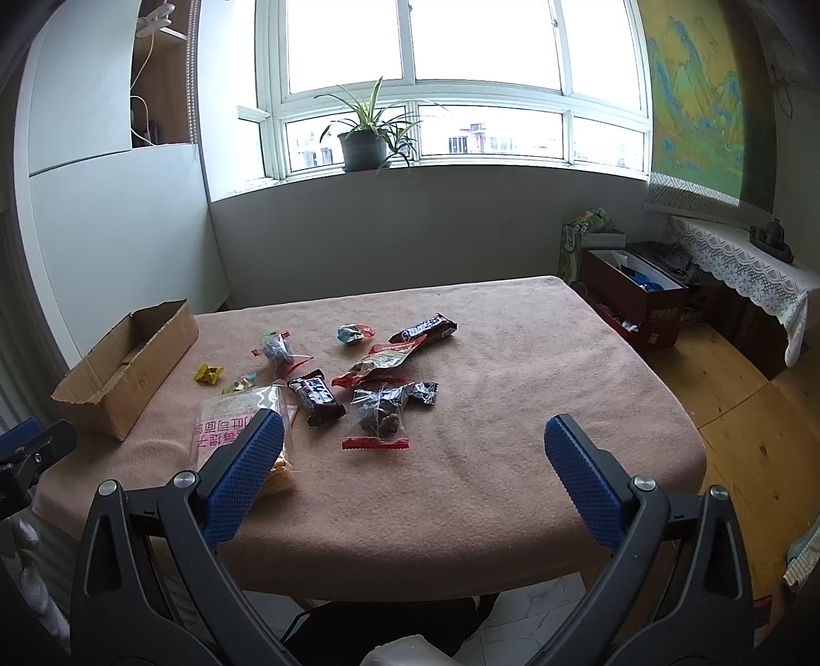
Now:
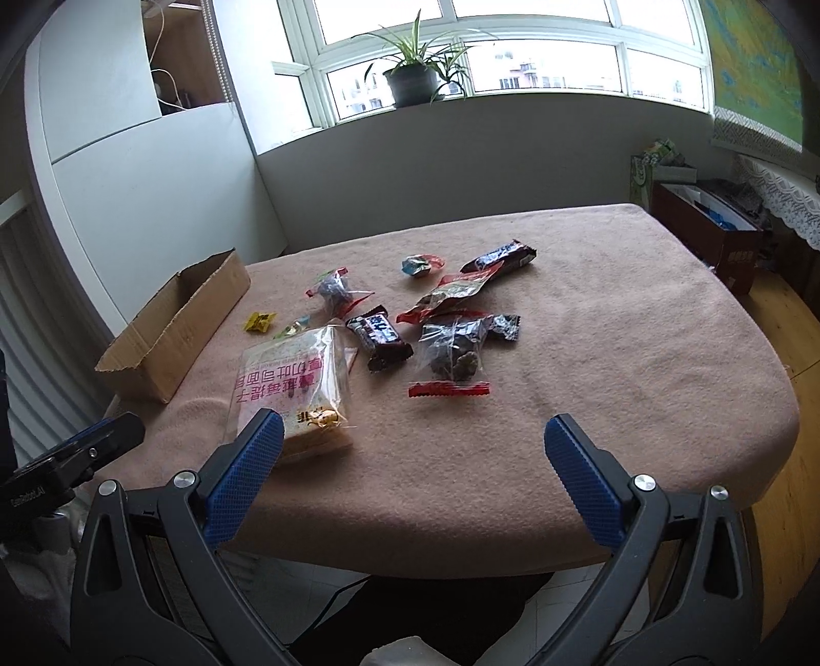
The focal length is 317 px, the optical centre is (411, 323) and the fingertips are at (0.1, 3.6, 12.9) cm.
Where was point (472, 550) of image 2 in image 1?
[400, 572]
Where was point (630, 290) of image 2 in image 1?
[539, 358]
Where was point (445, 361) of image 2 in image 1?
[371, 421]
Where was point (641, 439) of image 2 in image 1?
[540, 482]
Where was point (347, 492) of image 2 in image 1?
[293, 525]
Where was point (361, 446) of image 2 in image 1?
[303, 489]
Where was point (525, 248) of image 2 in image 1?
[447, 322]
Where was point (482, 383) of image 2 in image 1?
[402, 439]
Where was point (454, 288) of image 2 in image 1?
[382, 358]
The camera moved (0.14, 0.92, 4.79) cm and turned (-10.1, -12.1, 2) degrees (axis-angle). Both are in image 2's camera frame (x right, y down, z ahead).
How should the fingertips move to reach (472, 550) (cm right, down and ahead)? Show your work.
Match in image 1: (400, 572)
Lens distortion: too large to triangulate
Depth by eye ≈ 13.7 cm
Right of the camera ≈ 3.3 cm
Down from the camera ≈ 12.4 cm
From the fingertips = (right, down, depth) - fingertips = (3.3, 12.4, 13.7) - (0.1, 3.6, 12.9) = (3.2, 8.8, 0.8) cm
If I closed now, would that point be between the fingertips? no
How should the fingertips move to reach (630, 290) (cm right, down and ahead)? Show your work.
Match in image 1: (539, 358)
Lens distortion: too large to triangulate
Depth by eye ≈ 25.3 cm
Right of the camera ≈ 21.3 cm
Down from the camera ≈ -3.1 cm
From the fingertips = (right, down, depth) - fingertips = (21.3, -3.1, 25.3) - (0.1, 3.6, 12.9) = (21.2, -6.7, 12.4) cm
If I closed now, would that point be between the fingertips? no
